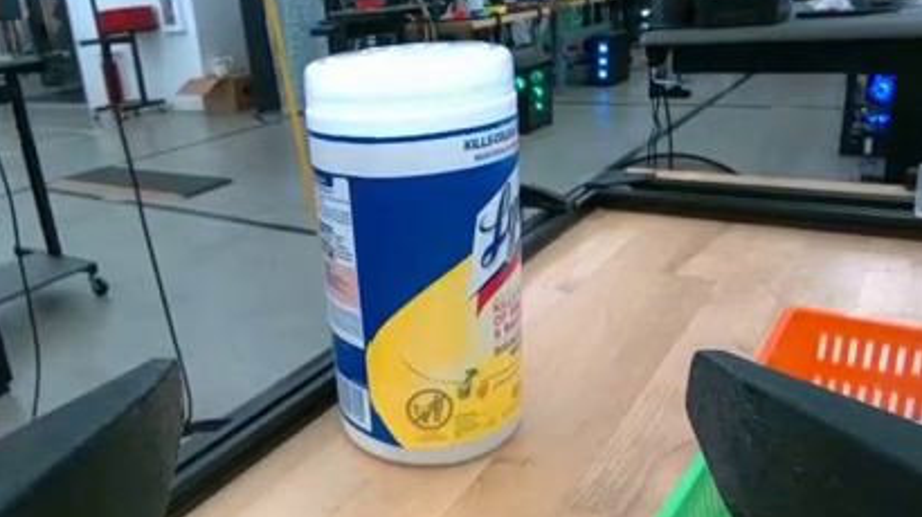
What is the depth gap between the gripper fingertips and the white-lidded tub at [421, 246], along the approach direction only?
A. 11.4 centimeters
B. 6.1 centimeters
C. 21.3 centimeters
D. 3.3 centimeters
C
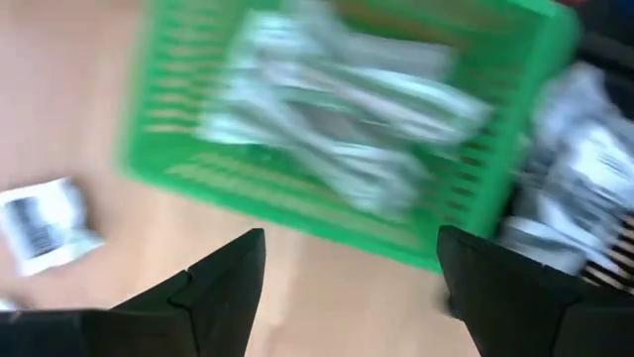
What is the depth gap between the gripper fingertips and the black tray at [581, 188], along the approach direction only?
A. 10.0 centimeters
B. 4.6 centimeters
B
